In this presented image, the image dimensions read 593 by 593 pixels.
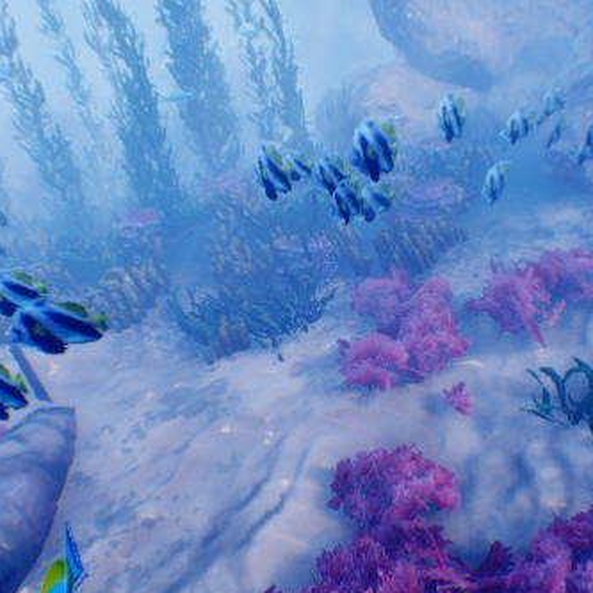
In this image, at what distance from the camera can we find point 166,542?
585 centimetres

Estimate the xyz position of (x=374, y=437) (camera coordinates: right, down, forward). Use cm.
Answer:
(95, 168, 668)

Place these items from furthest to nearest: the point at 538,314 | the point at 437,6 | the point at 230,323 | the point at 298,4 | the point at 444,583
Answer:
the point at 298,4 > the point at 437,6 > the point at 230,323 > the point at 538,314 > the point at 444,583

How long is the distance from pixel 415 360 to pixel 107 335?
242 inches

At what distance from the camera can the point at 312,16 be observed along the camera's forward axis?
3144cm

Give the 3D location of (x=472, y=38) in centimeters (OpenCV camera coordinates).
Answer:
(470, -679, 1493)

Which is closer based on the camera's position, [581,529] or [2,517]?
[581,529]

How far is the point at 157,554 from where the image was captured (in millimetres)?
5696

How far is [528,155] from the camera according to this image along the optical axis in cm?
1257

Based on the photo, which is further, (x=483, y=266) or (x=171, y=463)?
(x=483, y=266)

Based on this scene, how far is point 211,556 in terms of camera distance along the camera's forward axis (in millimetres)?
5514

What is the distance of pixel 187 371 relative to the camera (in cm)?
936

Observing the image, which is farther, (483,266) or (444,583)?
(483,266)

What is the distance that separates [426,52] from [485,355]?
10.7m

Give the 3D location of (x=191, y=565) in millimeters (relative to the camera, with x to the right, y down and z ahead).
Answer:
(-982, 2571, 5443)

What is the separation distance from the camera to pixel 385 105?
15.2 metres

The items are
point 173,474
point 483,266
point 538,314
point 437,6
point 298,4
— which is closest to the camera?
point 173,474

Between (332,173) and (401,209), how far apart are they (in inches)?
257

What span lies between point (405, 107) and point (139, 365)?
389 inches

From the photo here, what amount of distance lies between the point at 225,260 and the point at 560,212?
6.45 metres

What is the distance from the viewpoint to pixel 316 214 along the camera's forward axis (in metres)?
12.2

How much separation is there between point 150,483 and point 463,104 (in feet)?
40.8

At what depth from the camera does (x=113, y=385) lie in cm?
929
